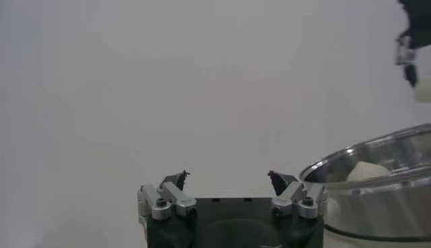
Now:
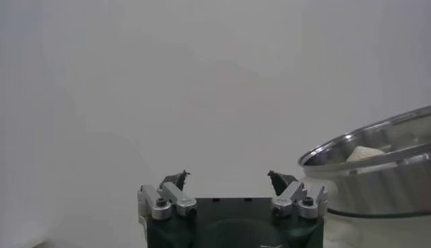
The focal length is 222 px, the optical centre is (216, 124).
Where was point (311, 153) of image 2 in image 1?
[312, 167]
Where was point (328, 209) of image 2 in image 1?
[328, 226]
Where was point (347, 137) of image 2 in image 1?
[348, 152]
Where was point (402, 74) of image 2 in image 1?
[404, 87]
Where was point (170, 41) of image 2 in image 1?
[171, 48]
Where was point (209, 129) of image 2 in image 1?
[209, 138]
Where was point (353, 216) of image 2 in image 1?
[355, 237]
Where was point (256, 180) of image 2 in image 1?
[255, 191]
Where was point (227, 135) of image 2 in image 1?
[227, 145]
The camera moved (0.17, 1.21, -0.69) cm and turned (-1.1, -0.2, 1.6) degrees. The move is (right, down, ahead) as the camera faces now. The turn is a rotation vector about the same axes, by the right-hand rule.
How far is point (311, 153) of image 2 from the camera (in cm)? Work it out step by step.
Same point in image 1: (312, 167)
Lens distortion: small
Without the rotation = (312, 167) rotated by (1.1, 0.2, -1.6) degrees = (314, 160)
Shift in y = 160 - 153 = 7 px, too small to triangulate
Depth ≈ 45.6 cm
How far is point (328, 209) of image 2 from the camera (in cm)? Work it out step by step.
Same point in image 1: (328, 226)
Lens distortion: small
Without the rotation = (328, 226) rotated by (1.1, 0.2, -1.6) degrees = (331, 218)
Shift in y = 218 - 209 = 9 px, too small to triangulate
Depth ≈ 32.9 cm
